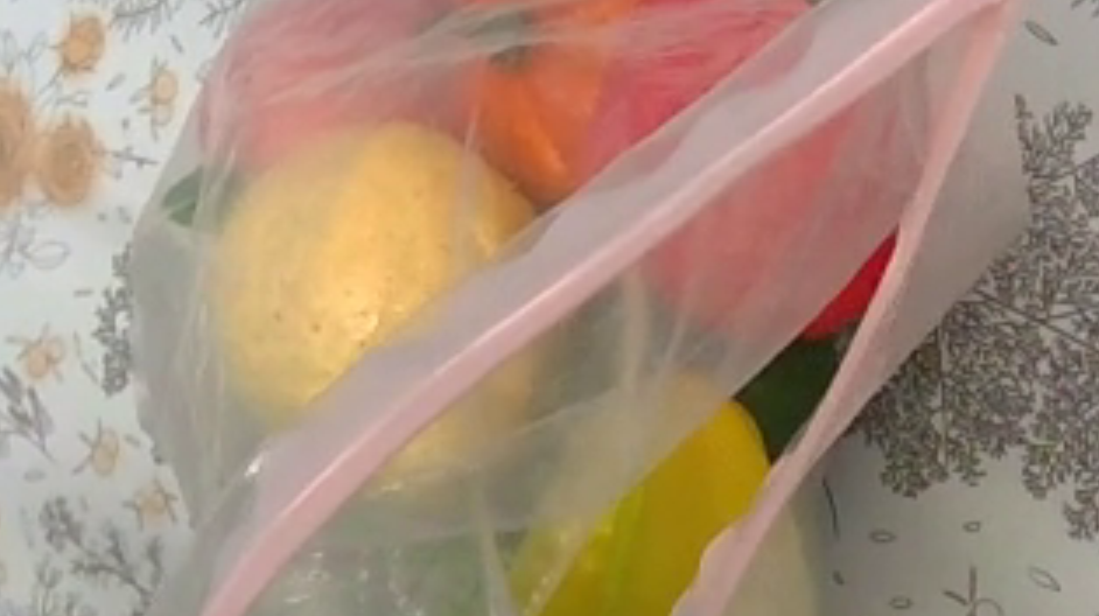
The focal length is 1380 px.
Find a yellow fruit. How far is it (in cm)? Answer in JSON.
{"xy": [376, 215], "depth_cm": 25.8}
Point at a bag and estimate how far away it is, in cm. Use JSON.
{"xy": [572, 134], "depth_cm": 24.6}
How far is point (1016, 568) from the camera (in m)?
0.30
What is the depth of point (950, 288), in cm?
29.4
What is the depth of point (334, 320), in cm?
25.3
